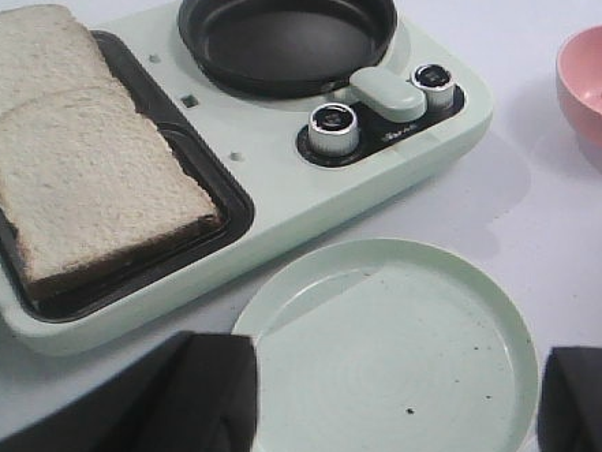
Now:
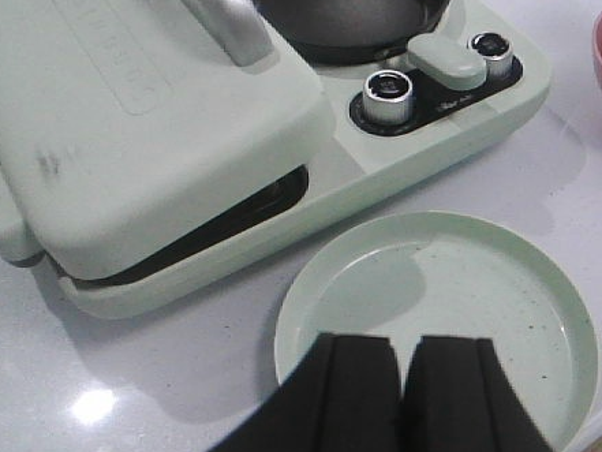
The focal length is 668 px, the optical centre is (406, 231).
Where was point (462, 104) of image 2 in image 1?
[406, 134]
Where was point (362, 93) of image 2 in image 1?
[308, 126]
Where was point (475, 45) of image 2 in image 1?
[418, 77]
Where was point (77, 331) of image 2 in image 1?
[26, 368]
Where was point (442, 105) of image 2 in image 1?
[387, 135]
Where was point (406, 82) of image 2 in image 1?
[350, 115]
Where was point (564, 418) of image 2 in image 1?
[506, 439]
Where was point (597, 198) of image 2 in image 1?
[541, 220]
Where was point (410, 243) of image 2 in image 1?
[358, 270]
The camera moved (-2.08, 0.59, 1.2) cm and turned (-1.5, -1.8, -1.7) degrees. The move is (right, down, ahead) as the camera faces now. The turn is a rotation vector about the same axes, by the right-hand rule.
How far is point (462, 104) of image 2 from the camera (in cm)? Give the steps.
Same point in image 1: (406, 134)
Lens distortion: small
Without the rotation = (406, 134) rotated by (1.5, 1.8, 1.7) degrees = (430, 116)
Shift in x = 430 - 462 = -32 px
Pixels from centre = 430 - 406 = 24 px
Depth = (focal length * move right - pixels from centre * move ahead) / shift = (668 * (-2.08) - 24 * 1.2) / (-32) = (-1389.44 - 28.8) / (-32) = -1418.24 / (-32) = 44.3 cm
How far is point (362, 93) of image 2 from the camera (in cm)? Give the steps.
Same point in image 1: (308, 126)
Lens distortion: small
Without the rotation = (308, 126) rotated by (1.5, 1.8, 1.7) degrees = (332, 106)
Shift in x = 332 - 362 = -30 px
Pixels from centre = 332 - 406 = -74 px
Depth = (focal length * move right - pixels from centre * move ahead) / shift = (668 * (-2.08) - (-74) * 1.2) / (-30) = (-1389.44 - (-88.8)) / (-30) = -1300.64 / (-30) = 43.4 cm
